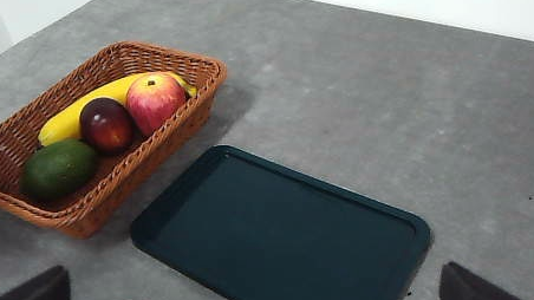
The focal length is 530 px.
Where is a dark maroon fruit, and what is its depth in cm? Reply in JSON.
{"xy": [105, 122], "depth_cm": 59.4}
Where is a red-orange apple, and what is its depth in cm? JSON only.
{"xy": [152, 99], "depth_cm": 59.8}
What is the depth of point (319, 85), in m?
0.703
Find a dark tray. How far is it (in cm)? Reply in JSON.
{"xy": [281, 243], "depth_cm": 50.9}
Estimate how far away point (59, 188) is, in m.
0.570
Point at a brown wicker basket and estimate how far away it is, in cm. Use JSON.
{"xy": [122, 191], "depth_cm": 56.1}
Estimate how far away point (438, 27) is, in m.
0.774
